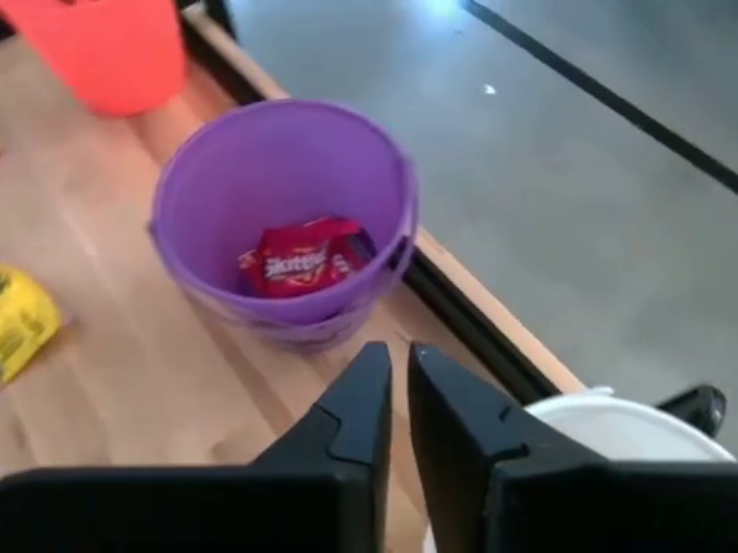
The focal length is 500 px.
axial distance tip to the yellow packet: 226mm
the yellow packet left or right of hand: left
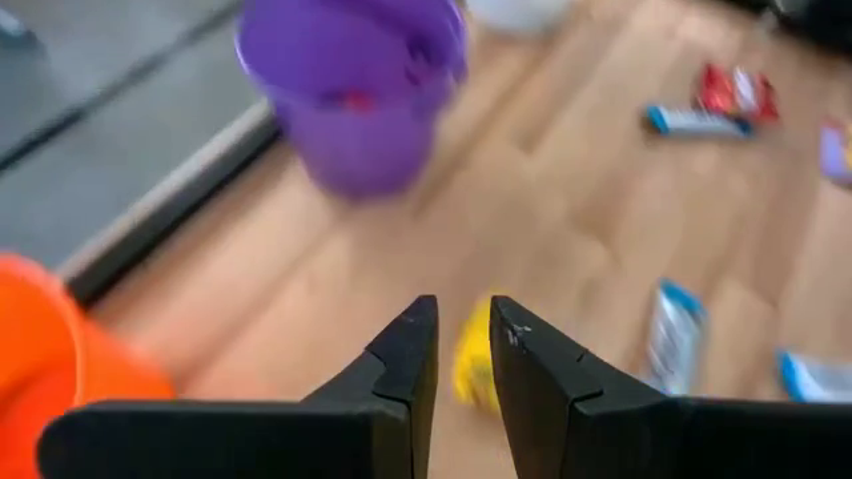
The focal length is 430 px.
axial distance tip to the orange cup: 57mm
the orange cup left or right of hand: left
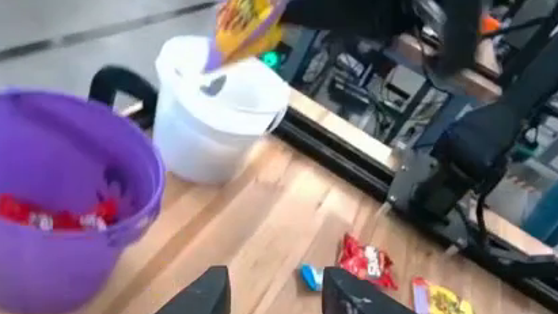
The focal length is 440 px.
axial distance tip to the red packet at <365, 261>: 354mm
the red packet at <365, 261> left or right of hand: right
